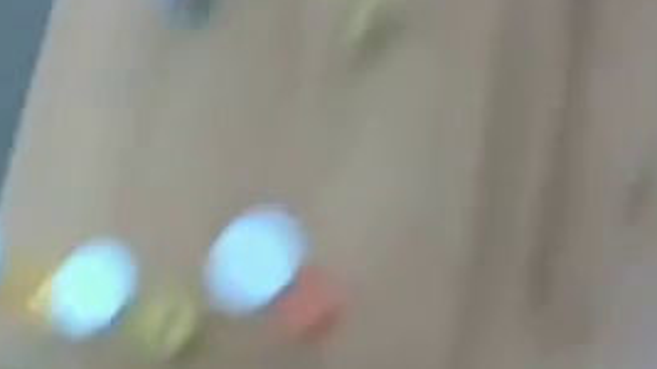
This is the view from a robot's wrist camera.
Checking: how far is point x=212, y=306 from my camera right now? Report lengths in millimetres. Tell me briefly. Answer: The distance between the lens and point x=212, y=306 is 292 millimetres.
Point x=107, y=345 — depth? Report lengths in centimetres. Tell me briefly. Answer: Looking through the camera, point x=107, y=345 is about 29.5 centimetres away.
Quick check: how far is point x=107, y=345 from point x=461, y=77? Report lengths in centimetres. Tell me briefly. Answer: The direct distance between point x=107, y=345 and point x=461, y=77 works out to 16.7 centimetres.
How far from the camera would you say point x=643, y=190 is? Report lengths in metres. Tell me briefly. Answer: The distance between the lens and point x=643, y=190 is 0.418 metres.
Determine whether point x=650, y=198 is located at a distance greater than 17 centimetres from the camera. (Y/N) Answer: Y.
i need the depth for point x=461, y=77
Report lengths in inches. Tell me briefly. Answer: Relative to the camera, point x=461, y=77 sits at a depth of 12.0 inches.
